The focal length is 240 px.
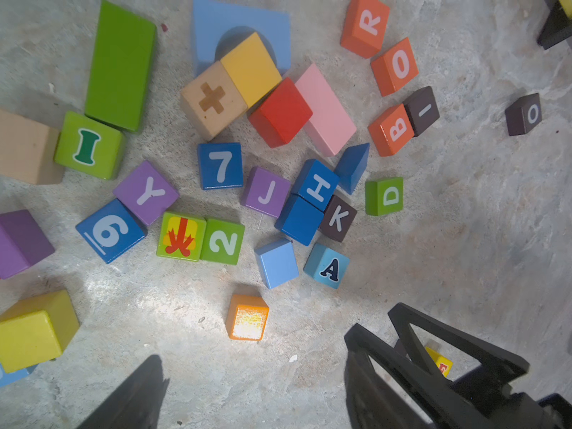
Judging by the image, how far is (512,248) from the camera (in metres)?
0.350

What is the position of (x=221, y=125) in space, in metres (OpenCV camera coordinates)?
(-0.041, -0.051, 0.145)

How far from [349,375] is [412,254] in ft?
0.703

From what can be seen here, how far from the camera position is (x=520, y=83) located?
302mm

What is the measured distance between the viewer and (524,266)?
1.216ft

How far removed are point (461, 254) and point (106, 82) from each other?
37.5cm

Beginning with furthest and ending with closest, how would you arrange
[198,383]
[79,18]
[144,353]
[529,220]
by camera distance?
[529,220], [198,383], [144,353], [79,18]

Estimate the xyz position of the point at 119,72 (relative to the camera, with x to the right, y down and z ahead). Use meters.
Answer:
(-0.096, -0.077, 0.130)

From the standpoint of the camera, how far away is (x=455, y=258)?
0.306 m

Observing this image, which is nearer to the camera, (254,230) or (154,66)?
(154,66)

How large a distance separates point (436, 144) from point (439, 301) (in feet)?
0.557

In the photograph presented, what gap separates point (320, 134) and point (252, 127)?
2.07 inches

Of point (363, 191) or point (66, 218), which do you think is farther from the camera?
point (363, 191)

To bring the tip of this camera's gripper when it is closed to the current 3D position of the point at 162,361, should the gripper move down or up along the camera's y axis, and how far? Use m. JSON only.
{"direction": "down", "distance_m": 0.055}

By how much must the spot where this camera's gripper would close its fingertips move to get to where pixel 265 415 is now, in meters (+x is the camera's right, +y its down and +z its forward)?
(-0.009, 0.128, 0.133)

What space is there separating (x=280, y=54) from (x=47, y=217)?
17.5 centimetres

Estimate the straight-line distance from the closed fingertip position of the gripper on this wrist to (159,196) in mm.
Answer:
111

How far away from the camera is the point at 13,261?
10.7 centimetres

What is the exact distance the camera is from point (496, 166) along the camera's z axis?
12.22 inches

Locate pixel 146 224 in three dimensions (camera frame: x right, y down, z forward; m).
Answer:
(-0.092, 0.006, 0.146)

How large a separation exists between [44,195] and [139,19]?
11.4 centimetres

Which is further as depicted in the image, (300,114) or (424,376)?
(300,114)

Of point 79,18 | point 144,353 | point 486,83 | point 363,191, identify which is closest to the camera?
point 79,18

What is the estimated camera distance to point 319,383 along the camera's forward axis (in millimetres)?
247

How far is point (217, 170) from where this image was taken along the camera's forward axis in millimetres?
161

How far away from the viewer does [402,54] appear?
215mm

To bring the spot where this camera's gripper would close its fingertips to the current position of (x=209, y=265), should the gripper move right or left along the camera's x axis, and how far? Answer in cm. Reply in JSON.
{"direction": "left", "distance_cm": 4.9}
